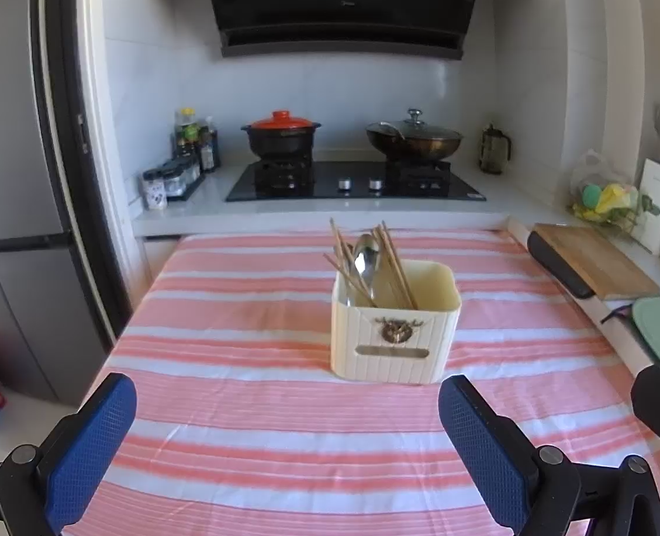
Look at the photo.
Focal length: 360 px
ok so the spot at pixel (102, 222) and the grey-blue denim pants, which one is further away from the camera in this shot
The camera can't see the grey-blue denim pants from here.

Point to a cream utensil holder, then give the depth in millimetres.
(397, 337), 436 mm

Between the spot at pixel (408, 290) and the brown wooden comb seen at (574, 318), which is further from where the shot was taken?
I don't see the brown wooden comb anywhere in the frame.

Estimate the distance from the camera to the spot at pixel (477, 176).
1244 mm.

